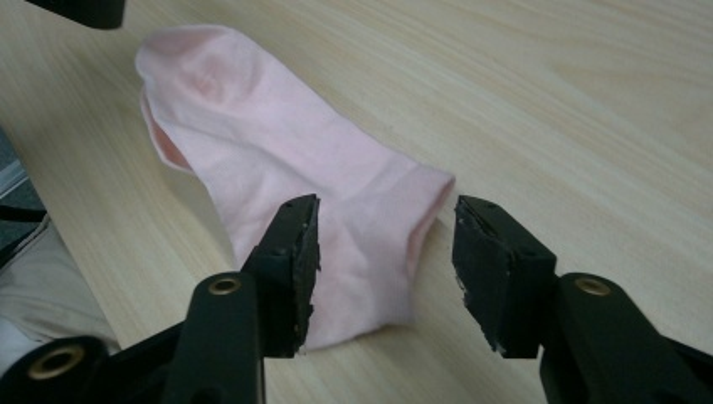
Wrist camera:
closer to camera: the trouser leg at x=34, y=278 or the sock at x=278, y=142?
(A) the trouser leg
(B) the sock

(B) the sock

What's the depth to the spot at pixel x=111, y=204?
(A) 4cm
(B) 2cm
(C) 20cm
(D) 9cm

(C) 20cm

Tell me which of the spot at pixel x=46, y=138 and the spot at pixel x=559, y=115 is more distant from the lens.
(A) the spot at pixel x=559, y=115
(B) the spot at pixel x=46, y=138

(B) the spot at pixel x=46, y=138

What distance separates the spot at pixel x=350, y=266 from the camera?
(A) 9cm
(B) 15cm

(B) 15cm

From the camera, how far is the spot at pixel x=461, y=44?
(A) 10cm
(B) 39cm
(C) 20cm

(C) 20cm

How far off is the spot at pixel x=249, y=98 from whoever took this picture?
(A) 20cm
(B) 38cm
(C) 75cm

(A) 20cm

Compute the depth of the spot at pixel x=552, y=356 in camera coordinates.
(A) 3cm
(B) 7cm

(B) 7cm

Please determine how far apart the trouser leg at x=34, y=278 and the sock at x=278, y=142 are.
(A) 44cm
(B) 21cm
(C) 91cm

(B) 21cm

